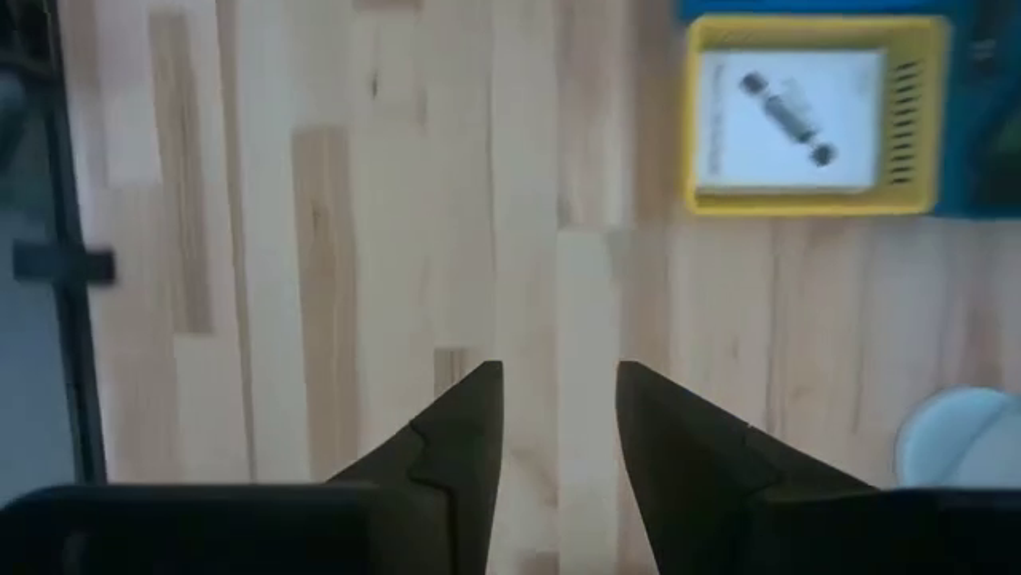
> What's the physical length of the white card?
11.7 centimetres
> Width of the white card greater than 5 centimetres? (Y/N)
Y
